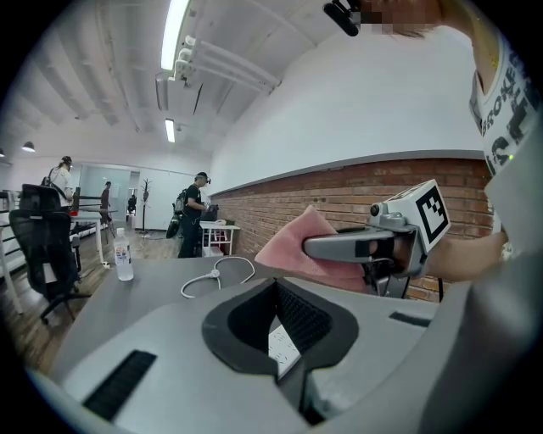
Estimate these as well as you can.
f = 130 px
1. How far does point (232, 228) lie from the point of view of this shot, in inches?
82.8 inches
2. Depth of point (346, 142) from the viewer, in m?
0.677 metres
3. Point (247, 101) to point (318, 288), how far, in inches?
122.3 inches
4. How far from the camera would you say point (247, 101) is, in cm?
204.3 centimetres
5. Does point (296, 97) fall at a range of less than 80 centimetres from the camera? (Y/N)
N
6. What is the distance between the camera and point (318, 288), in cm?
8.3 centimetres
